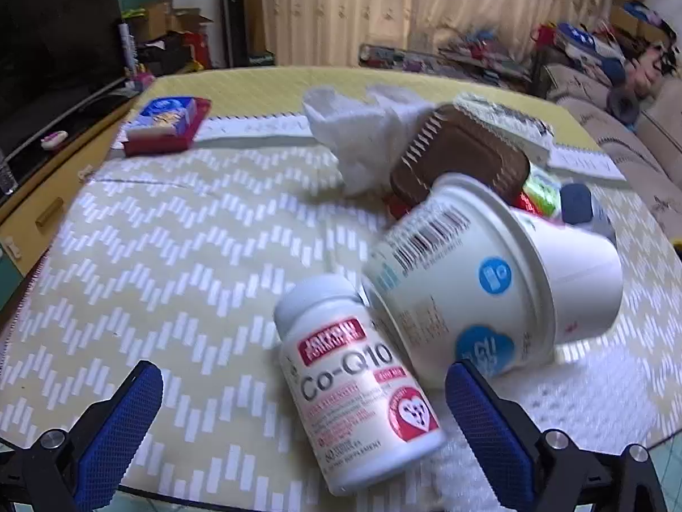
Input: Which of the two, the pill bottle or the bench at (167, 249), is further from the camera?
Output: bench
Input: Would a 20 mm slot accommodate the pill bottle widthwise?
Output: no
